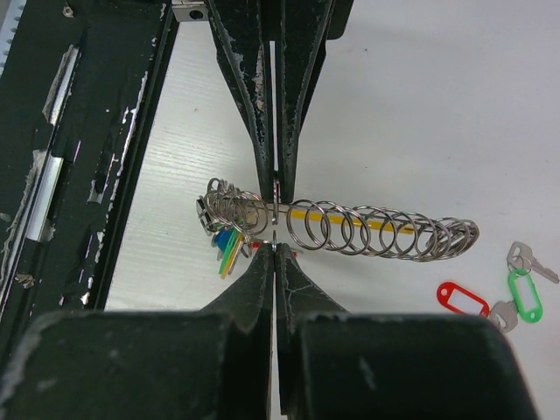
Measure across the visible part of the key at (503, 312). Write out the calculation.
True size ≈ 2.6 cm
Edge pixels: (495, 304), (516, 325)
Size in the image = √((516 - 495)² + (325 - 304)²) = 30 px
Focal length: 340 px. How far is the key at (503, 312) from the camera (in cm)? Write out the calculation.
Depth = focal length × true size / size in the image = 340 × 2.6 / 30 = 29.5 cm
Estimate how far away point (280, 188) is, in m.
0.138
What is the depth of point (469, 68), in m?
0.329
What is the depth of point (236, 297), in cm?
8.6
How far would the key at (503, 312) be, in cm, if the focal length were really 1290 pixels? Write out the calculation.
Depth = focal length × true size / size in the image = 1290 × 2.6 / 30 = 111.8 cm
